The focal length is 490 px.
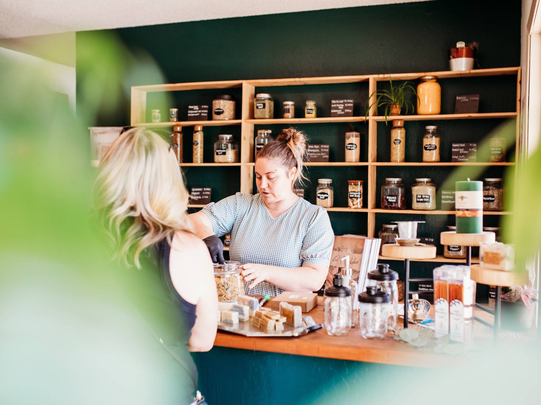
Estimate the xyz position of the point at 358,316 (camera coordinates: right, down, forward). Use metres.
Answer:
(0.30, 0.39, 1.67)

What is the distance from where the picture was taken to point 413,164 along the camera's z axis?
11.2ft

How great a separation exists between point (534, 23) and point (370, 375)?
206cm

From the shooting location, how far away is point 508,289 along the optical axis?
185 cm

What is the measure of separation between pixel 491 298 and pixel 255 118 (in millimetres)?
2238

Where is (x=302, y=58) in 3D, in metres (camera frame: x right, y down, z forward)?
(0.26, -1.16, 3.96)

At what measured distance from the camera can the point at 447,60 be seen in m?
3.61

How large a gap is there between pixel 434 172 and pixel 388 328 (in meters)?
2.36

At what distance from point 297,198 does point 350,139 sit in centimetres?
129

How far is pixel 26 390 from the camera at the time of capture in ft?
0.84

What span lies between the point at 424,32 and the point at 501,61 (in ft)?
1.92

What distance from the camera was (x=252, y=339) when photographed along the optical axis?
1.50m

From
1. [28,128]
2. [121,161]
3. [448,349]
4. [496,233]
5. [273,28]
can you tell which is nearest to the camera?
[28,128]

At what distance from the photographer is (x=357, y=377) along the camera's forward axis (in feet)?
4.75

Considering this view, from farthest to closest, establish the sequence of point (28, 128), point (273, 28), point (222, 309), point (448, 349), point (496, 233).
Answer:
point (273, 28) > point (496, 233) > point (222, 309) > point (448, 349) > point (28, 128)

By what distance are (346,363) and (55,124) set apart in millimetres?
1349

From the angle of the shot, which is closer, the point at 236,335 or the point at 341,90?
the point at 236,335

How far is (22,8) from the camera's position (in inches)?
158

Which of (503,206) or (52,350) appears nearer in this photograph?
(52,350)

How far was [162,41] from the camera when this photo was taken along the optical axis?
4392 millimetres

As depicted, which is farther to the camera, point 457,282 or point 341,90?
point 341,90

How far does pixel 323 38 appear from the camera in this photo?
12.8 ft

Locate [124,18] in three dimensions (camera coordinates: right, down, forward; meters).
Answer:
(-1.25, -1.58, 4.23)
